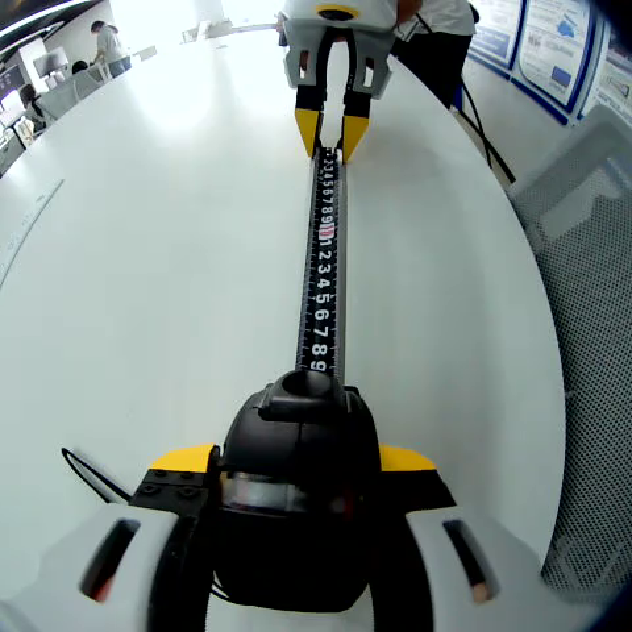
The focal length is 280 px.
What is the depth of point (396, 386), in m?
0.143
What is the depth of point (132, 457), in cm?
12.3
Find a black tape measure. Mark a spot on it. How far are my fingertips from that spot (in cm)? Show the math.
Where the fingertips would meet: at (313, 450), depth ≈ 11.6 cm
Black tape measure: at (320, 329), depth ≈ 14.9 cm
Ahead = object depth - fingertip depth = 14.9 - 11.6 = 3.3 cm
Right of the fingertips ≈ 0.5 cm
Down from the fingertips ≈ -5.4 cm
Total distance = √(ahead² + right² + down²) = √(3.3² + 0.5² + (-5.4)²) = 6.3 cm
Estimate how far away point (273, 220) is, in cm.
19.0
